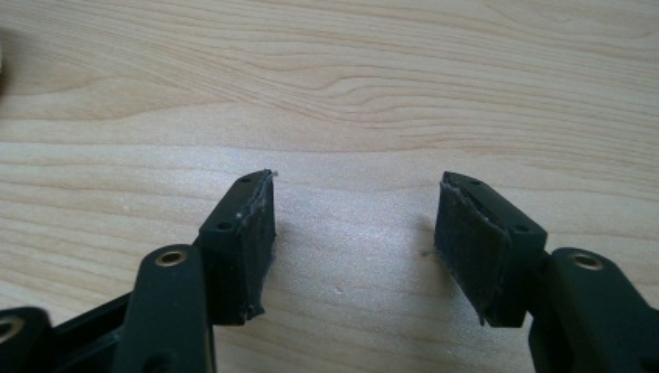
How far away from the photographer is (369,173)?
120 mm

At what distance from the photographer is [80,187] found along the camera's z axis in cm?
11.6

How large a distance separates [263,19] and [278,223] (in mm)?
107

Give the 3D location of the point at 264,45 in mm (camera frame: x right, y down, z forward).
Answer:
(-29, -64, 153)

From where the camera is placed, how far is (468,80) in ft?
0.47

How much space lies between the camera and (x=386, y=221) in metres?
0.11

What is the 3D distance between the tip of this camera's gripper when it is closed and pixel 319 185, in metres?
0.01

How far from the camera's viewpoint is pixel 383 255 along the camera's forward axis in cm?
10.6

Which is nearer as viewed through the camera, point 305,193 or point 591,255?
point 591,255

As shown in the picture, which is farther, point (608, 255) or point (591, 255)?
point (608, 255)

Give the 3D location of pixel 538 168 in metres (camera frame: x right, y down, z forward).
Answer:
(0.076, -0.006, 0.122)

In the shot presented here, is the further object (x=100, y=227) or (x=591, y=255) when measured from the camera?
(x=100, y=227)

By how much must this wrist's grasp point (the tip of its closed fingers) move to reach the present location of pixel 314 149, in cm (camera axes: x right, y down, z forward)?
(-1.4, -2.0, 1.3)

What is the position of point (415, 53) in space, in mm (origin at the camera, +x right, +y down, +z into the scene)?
(39, -60, 151)

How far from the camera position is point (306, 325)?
0.10 m

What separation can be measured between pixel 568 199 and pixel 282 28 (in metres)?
0.14

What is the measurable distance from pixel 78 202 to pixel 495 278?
128mm

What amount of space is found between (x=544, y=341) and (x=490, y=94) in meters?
0.10

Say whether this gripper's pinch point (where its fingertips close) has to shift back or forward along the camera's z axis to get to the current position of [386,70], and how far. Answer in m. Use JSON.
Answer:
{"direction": "forward", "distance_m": 0.033}

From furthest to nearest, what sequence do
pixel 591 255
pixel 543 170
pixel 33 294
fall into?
pixel 543 170 > pixel 33 294 > pixel 591 255

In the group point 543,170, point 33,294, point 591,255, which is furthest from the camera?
point 543,170

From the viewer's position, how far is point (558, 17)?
6.52 inches

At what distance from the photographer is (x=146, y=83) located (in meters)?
0.14

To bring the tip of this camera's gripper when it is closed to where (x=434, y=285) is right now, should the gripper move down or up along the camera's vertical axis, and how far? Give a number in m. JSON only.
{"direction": "down", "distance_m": 0.023}

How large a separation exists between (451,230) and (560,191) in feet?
0.20

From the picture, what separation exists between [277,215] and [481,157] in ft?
0.25

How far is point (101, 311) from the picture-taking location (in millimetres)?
63
